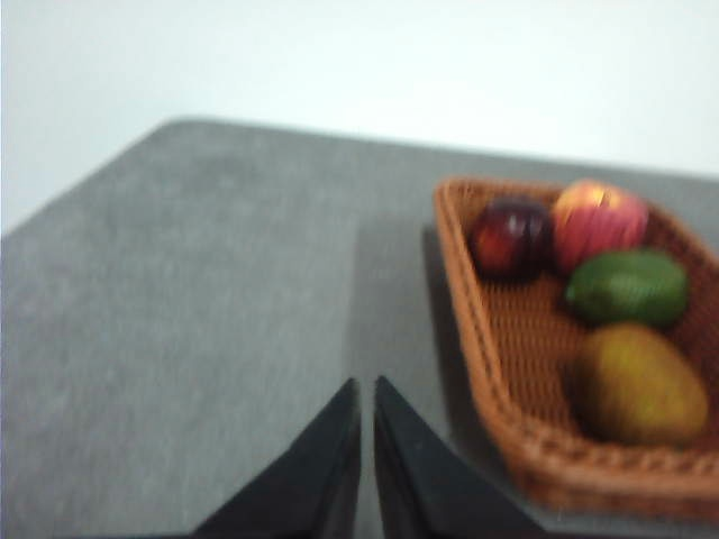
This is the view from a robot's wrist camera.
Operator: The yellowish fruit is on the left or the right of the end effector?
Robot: Right.
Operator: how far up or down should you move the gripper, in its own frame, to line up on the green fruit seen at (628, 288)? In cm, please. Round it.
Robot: Down 5 cm.
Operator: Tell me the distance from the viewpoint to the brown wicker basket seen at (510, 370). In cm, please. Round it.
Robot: 31 cm.
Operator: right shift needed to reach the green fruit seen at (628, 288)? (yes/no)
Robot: Yes.
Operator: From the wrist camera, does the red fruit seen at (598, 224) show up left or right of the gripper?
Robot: Right.
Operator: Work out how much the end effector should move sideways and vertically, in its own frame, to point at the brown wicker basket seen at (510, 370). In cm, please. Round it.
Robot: Right 8 cm, down 9 cm.
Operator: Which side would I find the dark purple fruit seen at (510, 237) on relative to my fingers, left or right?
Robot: Right.
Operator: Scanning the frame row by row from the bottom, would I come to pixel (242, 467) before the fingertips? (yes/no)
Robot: Yes.
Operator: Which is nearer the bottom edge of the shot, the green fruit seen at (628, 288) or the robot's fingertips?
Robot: The robot's fingertips.
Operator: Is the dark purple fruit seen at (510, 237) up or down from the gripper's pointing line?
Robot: Down.
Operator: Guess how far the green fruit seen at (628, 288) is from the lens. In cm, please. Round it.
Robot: 33 cm.
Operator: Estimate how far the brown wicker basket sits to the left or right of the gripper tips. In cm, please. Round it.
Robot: Right 8 cm.
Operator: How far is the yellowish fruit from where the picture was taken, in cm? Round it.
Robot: 24 cm.
